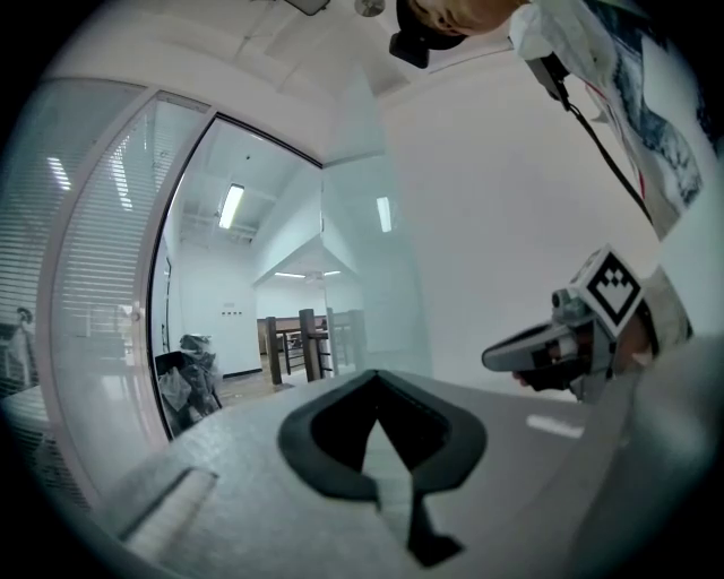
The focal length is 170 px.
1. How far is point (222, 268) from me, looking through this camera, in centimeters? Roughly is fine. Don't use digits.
three hundred ten centimetres
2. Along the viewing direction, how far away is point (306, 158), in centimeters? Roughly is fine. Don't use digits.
ninety-nine centimetres
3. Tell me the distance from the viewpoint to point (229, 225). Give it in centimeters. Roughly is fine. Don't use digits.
two hundred twenty-nine centimetres
